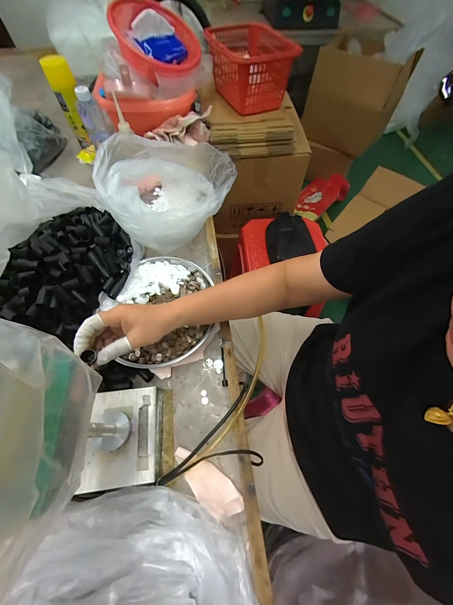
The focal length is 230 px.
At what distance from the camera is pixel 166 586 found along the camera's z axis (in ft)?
0.899

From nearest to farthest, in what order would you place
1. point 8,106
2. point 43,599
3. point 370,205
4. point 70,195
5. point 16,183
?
point 43,599 < point 16,183 < point 70,195 < point 8,106 < point 370,205

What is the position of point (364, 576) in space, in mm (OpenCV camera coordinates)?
(285, 568, 486)

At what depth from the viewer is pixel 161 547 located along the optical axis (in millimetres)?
293

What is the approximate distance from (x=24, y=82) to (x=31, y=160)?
77.4 centimetres

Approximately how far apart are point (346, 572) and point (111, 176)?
0.953m

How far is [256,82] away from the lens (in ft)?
2.082

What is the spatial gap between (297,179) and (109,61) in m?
0.599

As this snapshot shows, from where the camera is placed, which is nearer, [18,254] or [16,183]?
[16,183]

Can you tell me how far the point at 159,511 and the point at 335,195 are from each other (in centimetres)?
164.2

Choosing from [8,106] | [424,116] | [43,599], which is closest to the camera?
[43,599]

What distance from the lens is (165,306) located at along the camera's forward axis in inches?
13.52

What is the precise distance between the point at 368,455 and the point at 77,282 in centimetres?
49.2

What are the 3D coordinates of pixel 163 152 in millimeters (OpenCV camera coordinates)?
(-135, -320, 499)

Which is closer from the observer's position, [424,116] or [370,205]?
[370,205]

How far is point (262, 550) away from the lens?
0.296 meters

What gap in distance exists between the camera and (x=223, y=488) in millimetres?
339

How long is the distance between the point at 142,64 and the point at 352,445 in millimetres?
879

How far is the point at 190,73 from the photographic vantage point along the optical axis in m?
0.590

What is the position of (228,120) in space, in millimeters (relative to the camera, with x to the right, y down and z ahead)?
(5, -526, 679)

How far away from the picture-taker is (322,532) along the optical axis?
39.6cm

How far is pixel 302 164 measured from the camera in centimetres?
76.0

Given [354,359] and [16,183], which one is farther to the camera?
[16,183]
